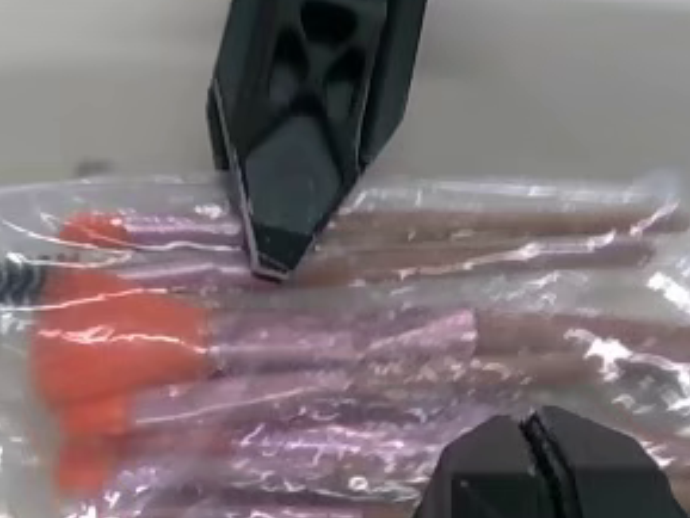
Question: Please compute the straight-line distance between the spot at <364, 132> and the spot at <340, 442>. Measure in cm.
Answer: Around 4.5 centimetres.

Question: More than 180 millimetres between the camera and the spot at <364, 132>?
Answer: No.

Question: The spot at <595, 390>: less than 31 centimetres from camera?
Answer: Yes.

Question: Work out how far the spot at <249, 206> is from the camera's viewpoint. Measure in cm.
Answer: Around 13.8 centimetres.

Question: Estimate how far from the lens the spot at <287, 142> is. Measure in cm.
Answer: Around 13.5 centimetres.

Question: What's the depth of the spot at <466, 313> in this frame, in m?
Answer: Around 0.140 metres.

